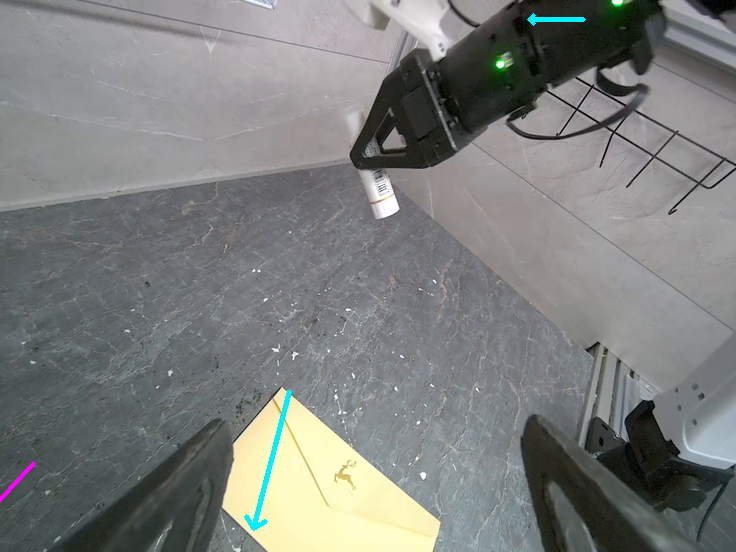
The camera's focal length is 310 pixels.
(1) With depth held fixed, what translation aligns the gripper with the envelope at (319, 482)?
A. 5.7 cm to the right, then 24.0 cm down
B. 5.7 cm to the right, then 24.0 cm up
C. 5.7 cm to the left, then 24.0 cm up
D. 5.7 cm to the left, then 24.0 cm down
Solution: D
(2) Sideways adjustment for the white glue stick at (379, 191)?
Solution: 0.5 cm to the right
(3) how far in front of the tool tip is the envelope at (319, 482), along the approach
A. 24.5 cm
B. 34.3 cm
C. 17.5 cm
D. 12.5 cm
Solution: D
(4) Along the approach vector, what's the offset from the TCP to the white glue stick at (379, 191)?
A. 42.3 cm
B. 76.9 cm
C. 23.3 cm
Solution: C
